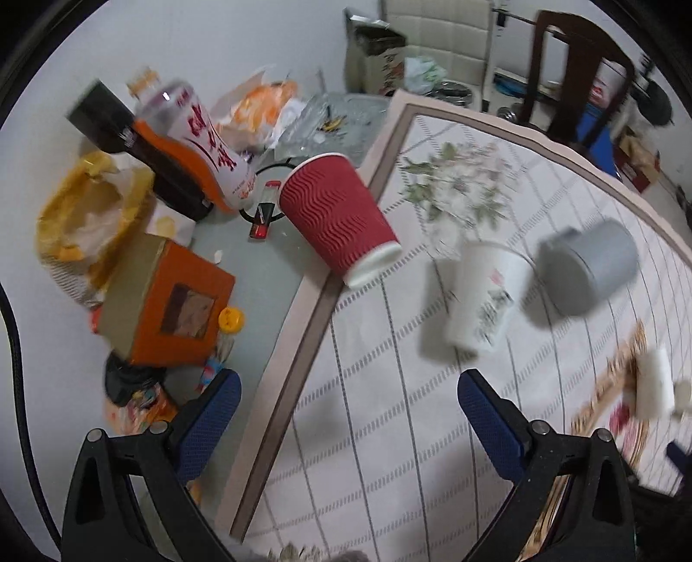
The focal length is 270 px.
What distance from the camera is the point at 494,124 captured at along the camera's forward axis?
30.7cm

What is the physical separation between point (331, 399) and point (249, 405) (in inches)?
3.89

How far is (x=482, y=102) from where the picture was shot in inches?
27.55

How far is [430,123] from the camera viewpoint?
32.6 cm

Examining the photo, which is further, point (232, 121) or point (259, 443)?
point (232, 121)

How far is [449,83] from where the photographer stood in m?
0.716

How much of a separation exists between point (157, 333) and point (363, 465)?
0.803 ft

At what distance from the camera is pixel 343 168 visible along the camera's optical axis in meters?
0.236

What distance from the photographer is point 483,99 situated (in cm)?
70.5

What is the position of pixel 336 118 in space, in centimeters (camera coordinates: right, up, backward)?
(-1.7, 26.6, -34.1)

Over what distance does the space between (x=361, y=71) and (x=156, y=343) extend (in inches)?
36.06

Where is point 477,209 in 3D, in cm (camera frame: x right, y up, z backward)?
(15.7, 10.1, -28.2)

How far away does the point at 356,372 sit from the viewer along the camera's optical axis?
0.858 ft

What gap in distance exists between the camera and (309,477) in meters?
0.238

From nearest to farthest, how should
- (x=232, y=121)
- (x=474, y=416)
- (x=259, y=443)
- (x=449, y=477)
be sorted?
1. (x=474, y=416)
2. (x=449, y=477)
3. (x=259, y=443)
4. (x=232, y=121)

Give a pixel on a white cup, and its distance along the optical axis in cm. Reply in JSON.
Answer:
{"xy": [482, 298], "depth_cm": 20.3}

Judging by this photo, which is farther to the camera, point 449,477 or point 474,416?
point 449,477

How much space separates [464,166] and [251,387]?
1.261 feet
